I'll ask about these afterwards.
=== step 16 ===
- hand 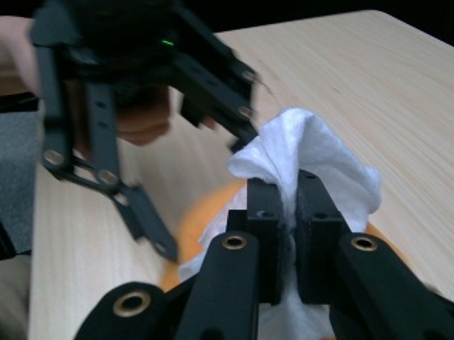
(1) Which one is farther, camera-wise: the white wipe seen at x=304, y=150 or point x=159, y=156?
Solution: point x=159, y=156
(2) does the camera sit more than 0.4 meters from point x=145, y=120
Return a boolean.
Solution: false
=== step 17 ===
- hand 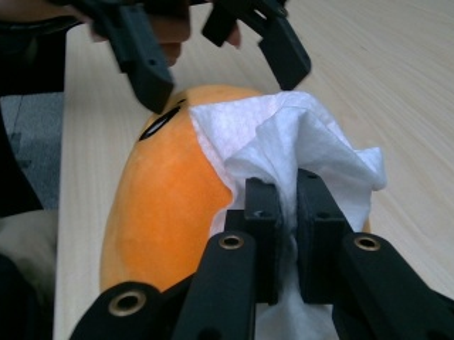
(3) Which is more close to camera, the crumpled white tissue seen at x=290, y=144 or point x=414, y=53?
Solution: crumpled white tissue seen at x=290, y=144
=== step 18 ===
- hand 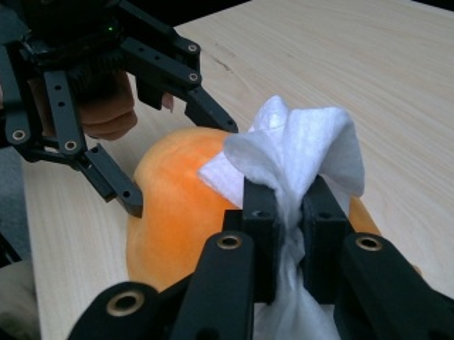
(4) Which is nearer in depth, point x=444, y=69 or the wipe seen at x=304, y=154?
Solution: wipe seen at x=304, y=154
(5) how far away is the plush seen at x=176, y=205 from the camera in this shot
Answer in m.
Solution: 0.104
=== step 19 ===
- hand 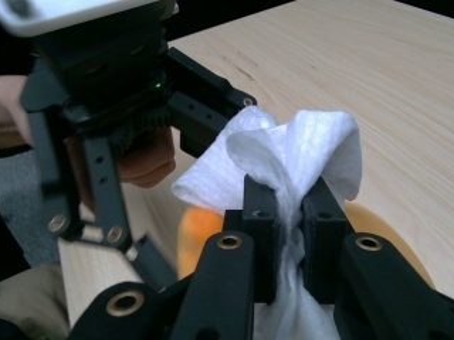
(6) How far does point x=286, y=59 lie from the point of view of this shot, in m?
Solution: 0.436
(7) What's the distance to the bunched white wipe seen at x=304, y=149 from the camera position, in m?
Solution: 0.092
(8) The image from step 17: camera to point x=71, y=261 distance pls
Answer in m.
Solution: 0.204
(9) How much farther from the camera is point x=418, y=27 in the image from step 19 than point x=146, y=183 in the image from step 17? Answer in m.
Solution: 0.340
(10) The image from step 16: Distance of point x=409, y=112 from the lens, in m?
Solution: 0.349
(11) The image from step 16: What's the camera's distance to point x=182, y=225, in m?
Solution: 0.242
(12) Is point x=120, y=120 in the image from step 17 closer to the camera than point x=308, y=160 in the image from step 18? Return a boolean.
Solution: false
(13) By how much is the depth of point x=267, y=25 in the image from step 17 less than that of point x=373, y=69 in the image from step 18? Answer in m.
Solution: 0.173
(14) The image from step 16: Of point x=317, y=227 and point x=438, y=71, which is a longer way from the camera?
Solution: point x=438, y=71
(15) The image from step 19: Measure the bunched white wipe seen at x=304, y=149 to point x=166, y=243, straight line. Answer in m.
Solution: 0.188
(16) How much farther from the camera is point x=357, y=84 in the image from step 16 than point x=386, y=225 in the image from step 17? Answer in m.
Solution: 0.195
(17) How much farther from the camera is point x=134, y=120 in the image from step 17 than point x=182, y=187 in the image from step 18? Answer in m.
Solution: 0.193
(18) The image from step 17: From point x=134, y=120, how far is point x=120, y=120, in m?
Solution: 0.014
